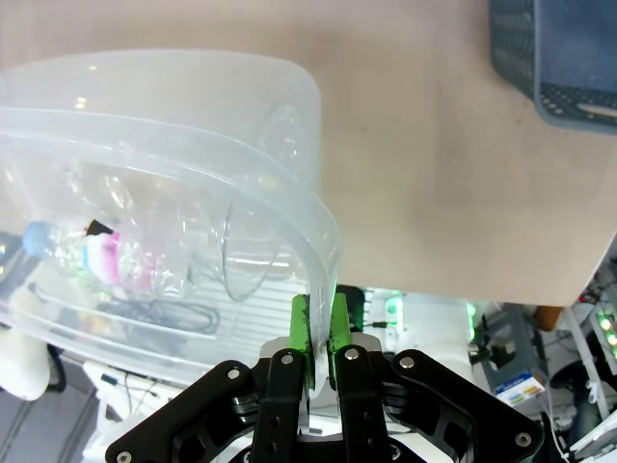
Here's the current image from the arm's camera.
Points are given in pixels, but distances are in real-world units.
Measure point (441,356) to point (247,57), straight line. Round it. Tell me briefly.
Straight-line distance, point (441,356) to point (247,57): 49 cm.
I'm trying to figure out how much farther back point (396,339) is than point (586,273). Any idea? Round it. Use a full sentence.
Point (396,339) is farther from the camera than point (586,273) by 19 cm.
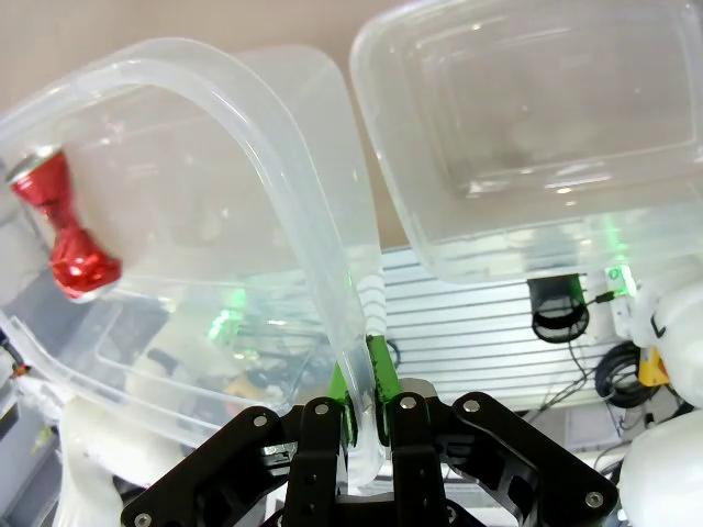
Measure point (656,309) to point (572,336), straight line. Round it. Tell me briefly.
Straight-line distance, point (656,309) to point (572,336): 14 cm.
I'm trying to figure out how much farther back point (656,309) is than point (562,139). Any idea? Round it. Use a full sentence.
Point (656,309) is farther from the camera than point (562,139) by 6 cm.
